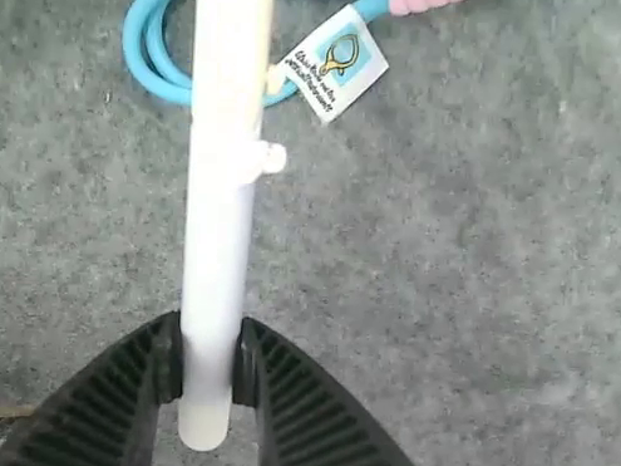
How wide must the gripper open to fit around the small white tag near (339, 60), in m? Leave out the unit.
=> 0.030
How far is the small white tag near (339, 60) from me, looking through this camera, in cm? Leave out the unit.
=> 19.0
